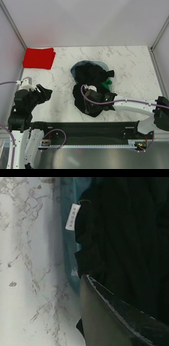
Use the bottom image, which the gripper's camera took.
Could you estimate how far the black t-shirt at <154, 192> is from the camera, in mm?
341 millimetres.
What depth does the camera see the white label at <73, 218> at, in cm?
34.5 centimetres.
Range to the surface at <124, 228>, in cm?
34.8 centimetres.
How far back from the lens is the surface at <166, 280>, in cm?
40.3 centimetres.
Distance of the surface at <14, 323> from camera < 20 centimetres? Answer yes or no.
No.
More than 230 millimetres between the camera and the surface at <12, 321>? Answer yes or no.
Yes.
